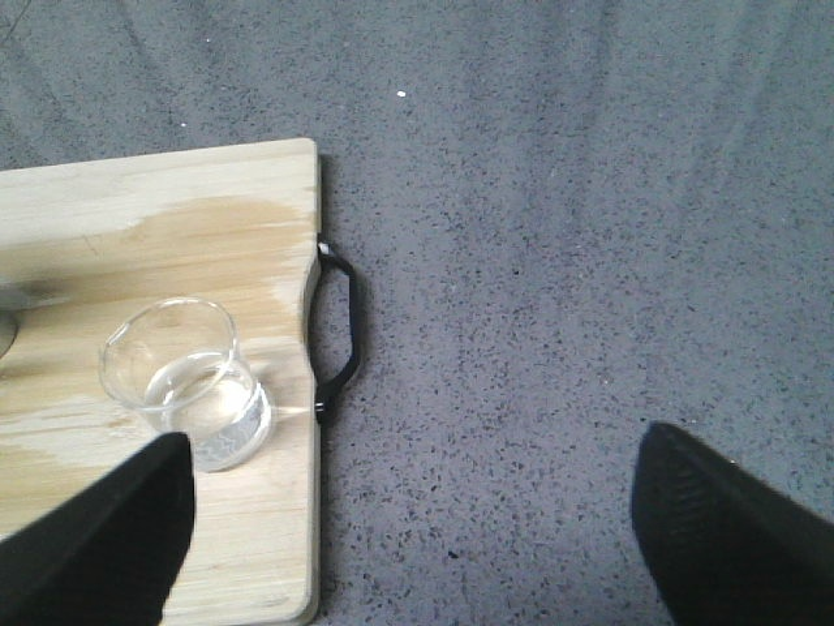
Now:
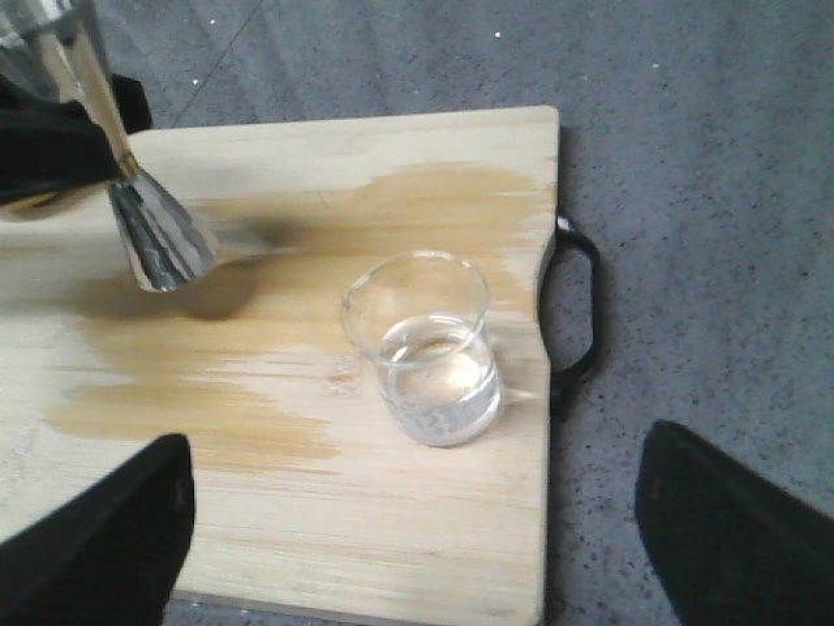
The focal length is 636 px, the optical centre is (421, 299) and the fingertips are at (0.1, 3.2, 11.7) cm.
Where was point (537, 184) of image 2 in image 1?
[299, 214]
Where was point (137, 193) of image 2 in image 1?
out of view
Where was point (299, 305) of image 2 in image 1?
[71, 357]
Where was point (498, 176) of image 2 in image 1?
[263, 208]
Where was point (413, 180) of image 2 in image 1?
[182, 218]
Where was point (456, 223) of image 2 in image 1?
[226, 257]
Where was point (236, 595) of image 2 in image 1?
out of view
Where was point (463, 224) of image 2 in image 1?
[232, 258]
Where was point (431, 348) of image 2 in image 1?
[203, 381]
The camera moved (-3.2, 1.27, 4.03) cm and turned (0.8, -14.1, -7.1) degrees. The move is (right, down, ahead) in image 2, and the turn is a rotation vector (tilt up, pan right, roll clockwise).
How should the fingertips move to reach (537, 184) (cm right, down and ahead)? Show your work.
In image 1: (299, 214)
Lens distortion: small
Corrected for the turn = (299, 214) rotated by (-0.8, 14.1, 7.1) degrees = (467, 220)
Disparity in x = 467 − 537 = -70 px
Pixels from centre = 467 − 421 = 46 px
Depth = (focal length × move right − pixels from centre × move ahead) ÷ disparity = (636 × (-3.2) − 46 × 4.03) ÷ (-70) = (-2035.2 − 185.38) ÷ (-70) = -2220.58 ÷ (-70) = 31.7 cm
Right of the camera = (x − centre x) × depth ÷ focal length = (537 − 421) × 31.7 ÷ 636 = 5.8 cm
Down from the camera = (y − centre y) × depth ÷ focal length = (184 − 299) × 31.7 ÷ 636 = -5.7 cm
From the fingertips = (right, down, depth) − fingertips = (5.8, -5.7, 31.7) − (0.1, 3.2, 11.7) = (5.7, -8.9, 20.0) cm
Between the fingers? no
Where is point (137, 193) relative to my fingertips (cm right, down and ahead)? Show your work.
In image 1: out of view, so can't triangulate
Depth by eye ≈ 26.1 cm
Right of the camera = (x − centre x) × depth ÷ focal length = (137 − 421) × 26.1 ÷ 636 = -11.7 cm
Down from the camera = (y − centre y) × depth ÷ focal length = (193 − 299) × 26.1 ÷ 636 = -4.4 cm
From the fingertips = (right, down, depth) − fingertips = (-11.7, -4.4, 26.1) − (0.1, 3.2, 11.7) = (-11.8, -7.6, 14.4) cm
Between the fingers? no
